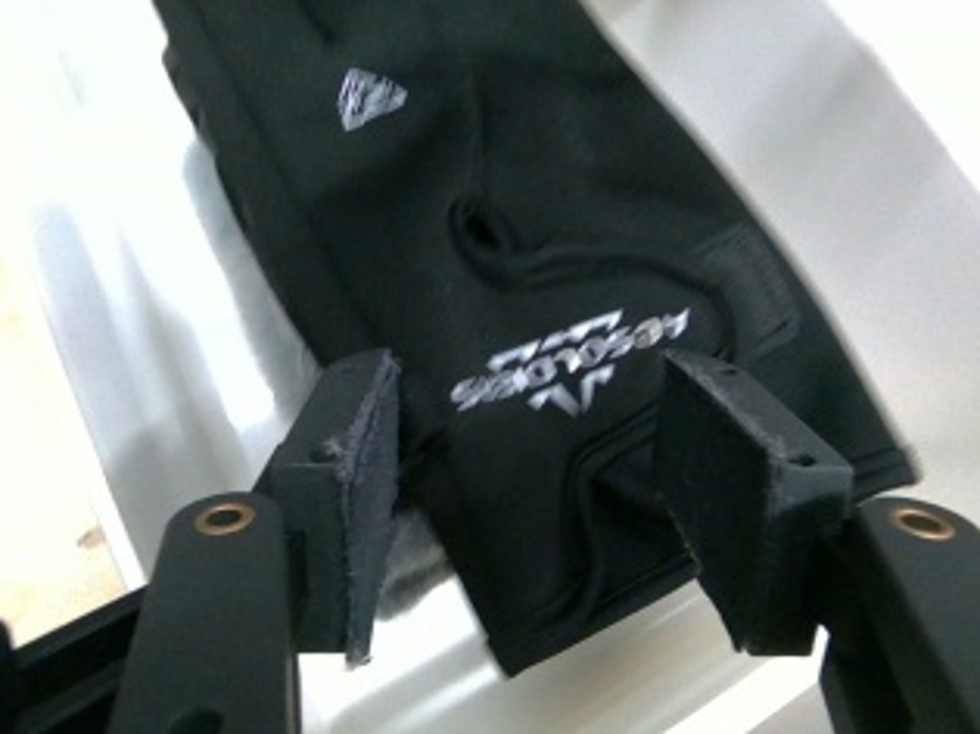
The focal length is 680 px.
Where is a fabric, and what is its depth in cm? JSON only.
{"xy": [499, 228], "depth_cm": 13.2}
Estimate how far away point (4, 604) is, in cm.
18.0
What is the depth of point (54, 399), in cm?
19.9
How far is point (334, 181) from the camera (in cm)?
14.2
